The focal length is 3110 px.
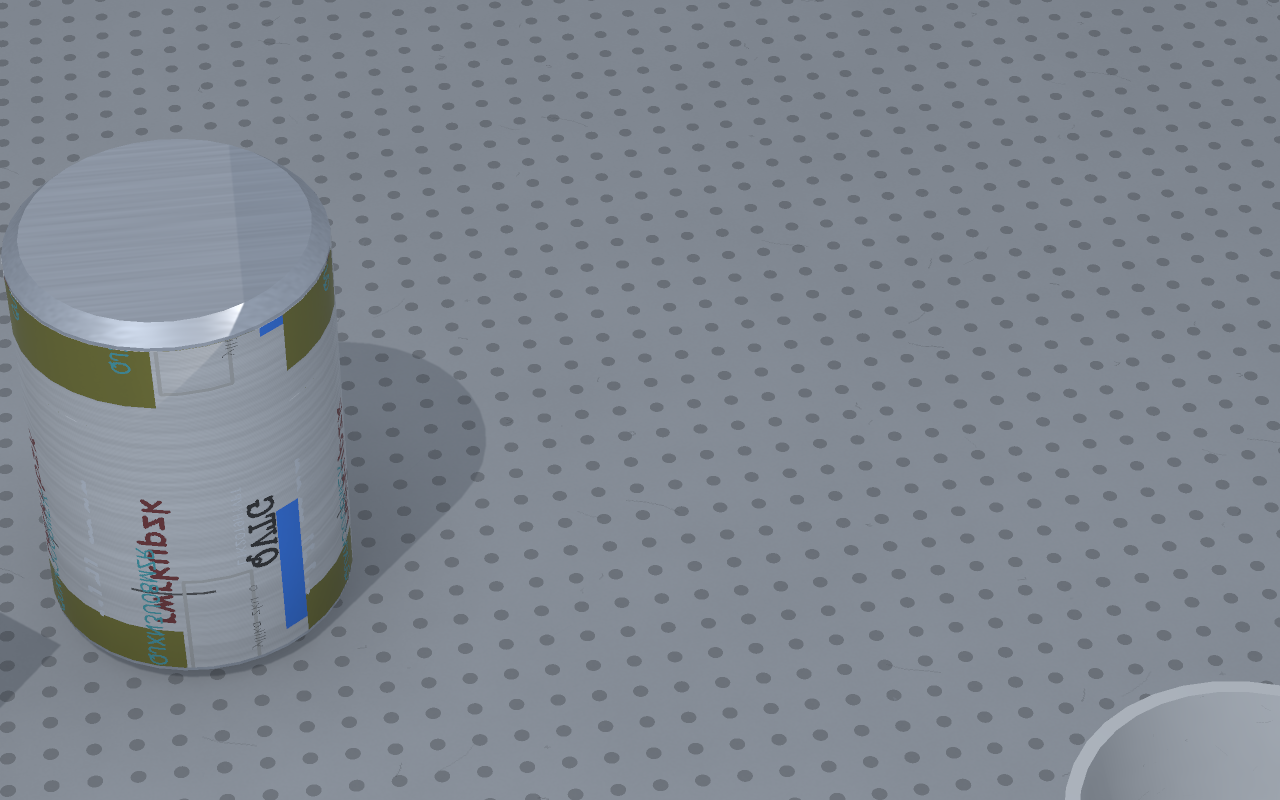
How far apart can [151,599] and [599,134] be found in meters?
0.24

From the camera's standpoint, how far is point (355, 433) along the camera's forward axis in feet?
2.67

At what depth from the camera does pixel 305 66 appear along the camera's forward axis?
93.4 cm

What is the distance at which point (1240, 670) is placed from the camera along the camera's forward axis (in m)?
0.75

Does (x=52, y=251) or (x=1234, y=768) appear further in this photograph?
(x=52, y=251)

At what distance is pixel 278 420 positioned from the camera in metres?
0.70

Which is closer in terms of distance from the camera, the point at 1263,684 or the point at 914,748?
the point at 1263,684

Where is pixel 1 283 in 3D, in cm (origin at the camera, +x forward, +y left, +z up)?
(85.7, 17.6, 3.2)

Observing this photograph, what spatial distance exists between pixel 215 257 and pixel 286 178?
32 millimetres

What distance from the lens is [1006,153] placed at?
2.975ft

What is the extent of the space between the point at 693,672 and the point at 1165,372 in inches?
6.69

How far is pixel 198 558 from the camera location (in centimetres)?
72.0

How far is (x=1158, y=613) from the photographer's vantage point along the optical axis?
30.25 inches

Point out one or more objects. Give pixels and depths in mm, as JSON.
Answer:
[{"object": "can", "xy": [183, 400], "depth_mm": 687}]

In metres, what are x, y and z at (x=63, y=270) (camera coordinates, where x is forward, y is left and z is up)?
(0.689, 0.128, 0.029)

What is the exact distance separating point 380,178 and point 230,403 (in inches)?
8.37

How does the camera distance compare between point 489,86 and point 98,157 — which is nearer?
point 98,157

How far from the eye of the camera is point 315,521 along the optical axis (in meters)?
0.73
